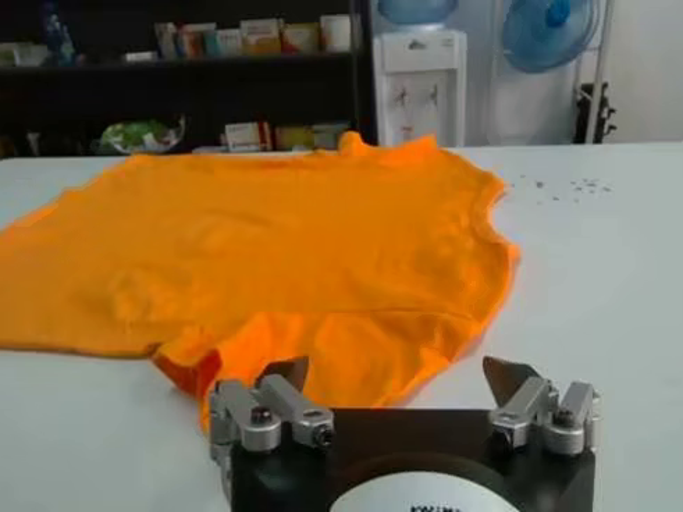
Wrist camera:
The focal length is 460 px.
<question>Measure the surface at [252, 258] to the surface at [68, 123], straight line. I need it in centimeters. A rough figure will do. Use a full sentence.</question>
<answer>The direct distance between the surface at [252, 258] and the surface at [68, 123] works out to 219 centimetres.</answer>
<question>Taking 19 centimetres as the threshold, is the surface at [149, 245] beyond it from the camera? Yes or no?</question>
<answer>Yes.</answer>
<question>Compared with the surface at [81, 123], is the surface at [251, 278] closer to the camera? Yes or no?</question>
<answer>Yes.</answer>
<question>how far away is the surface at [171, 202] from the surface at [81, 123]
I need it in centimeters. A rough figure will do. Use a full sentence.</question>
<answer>The direct distance between the surface at [81, 123] and the surface at [171, 202] works out to 196 centimetres.</answer>
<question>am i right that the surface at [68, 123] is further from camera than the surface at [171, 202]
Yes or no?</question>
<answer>Yes.</answer>
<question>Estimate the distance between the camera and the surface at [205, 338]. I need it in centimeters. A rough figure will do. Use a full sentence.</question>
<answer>In this image, the depth of the surface at [205, 338] is roughly 31 centimetres.</answer>
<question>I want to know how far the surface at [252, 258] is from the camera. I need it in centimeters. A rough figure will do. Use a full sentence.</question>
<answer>The distance from the camera to the surface at [252, 258] comes out to 42 centimetres.</answer>
